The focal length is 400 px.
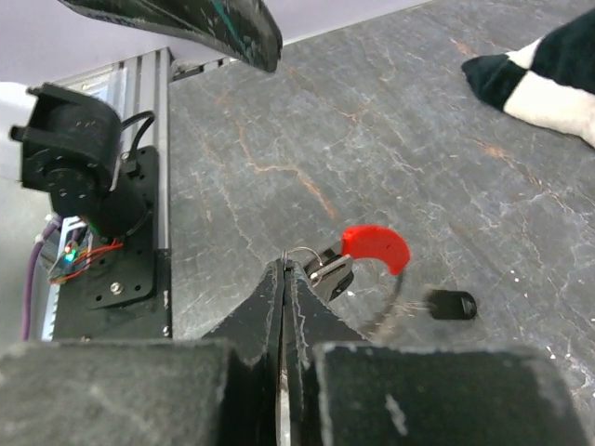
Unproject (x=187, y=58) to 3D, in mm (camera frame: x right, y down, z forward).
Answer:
(-166, -249, 602)

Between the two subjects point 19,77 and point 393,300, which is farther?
point 19,77

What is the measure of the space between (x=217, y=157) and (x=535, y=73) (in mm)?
333

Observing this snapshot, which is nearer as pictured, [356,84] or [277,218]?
[277,218]

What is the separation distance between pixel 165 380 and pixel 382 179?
0.383 metres

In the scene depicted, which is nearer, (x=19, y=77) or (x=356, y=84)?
(x=356, y=84)

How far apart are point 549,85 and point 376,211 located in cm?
19.7

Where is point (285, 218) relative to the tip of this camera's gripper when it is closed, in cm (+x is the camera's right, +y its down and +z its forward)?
(-0.7, -2.1, 24.6)

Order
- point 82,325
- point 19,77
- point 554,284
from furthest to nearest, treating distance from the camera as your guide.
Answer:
1. point 19,77
2. point 82,325
3. point 554,284

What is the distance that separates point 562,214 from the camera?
1.127 ft

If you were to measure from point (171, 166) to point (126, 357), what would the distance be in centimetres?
45.9

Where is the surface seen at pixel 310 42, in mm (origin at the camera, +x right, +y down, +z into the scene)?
(17, -244, 543)

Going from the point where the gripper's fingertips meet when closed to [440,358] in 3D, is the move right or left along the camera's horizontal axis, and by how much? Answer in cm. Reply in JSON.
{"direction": "right", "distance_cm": 1.7}

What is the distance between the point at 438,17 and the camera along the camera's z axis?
517 mm

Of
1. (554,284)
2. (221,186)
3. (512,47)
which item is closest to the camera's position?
(554,284)

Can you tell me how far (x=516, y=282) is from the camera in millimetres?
320

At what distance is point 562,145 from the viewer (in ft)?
1.243

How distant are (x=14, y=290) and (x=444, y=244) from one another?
1.407 ft

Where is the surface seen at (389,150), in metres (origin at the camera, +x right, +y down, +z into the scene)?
(0.094, -0.075, 0.417)

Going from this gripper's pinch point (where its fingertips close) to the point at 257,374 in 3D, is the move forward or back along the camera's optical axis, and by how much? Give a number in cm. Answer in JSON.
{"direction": "back", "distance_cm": 10.6}

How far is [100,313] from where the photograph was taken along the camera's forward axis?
37.0cm

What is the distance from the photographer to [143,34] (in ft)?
1.914

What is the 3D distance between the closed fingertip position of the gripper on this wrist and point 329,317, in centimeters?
5.8

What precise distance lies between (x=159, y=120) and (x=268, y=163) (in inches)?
6.99

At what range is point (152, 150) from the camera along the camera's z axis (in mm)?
472

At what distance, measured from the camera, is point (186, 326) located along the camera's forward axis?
13.94 inches

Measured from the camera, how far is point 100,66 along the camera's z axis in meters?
0.605
